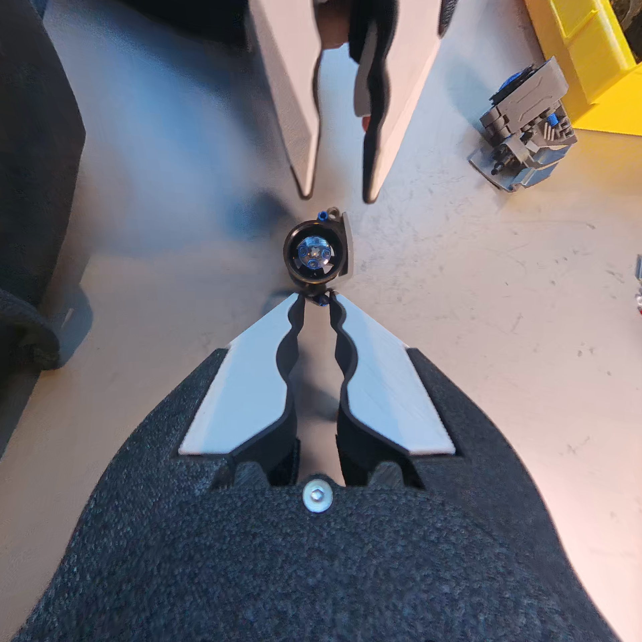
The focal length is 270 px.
Measured from the camera, the wheel at (x=314, y=253) is 0.130 m away.
Comparing point (x=327, y=150) and point (x=361, y=43), the smaller distance from the camera belongs to point (x=361, y=43).
The vector from the wheel at (x=314, y=253) to point (x=361, y=43) has a length of 0.108 m.
The image puts point (x=630, y=485) at a depth of 0.180 m.
Of point (x=612, y=200) and point (x=303, y=371), the one with the larger depth is point (x=612, y=200).
The range from the camera to point (x=148, y=79) is 0.168 m.
Going straight from point (x=148, y=79) to point (x=303, y=371) covers 0.205 m.
The camera is separated from point (x=399, y=403) by 0.075 m.
